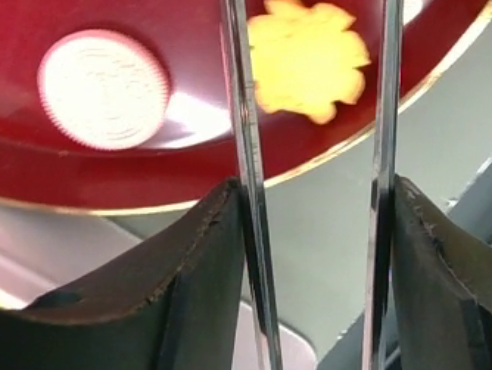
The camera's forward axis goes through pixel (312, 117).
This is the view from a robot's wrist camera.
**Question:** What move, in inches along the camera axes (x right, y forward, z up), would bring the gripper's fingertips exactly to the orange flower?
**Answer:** (-0.1, 1.6, 1.5)

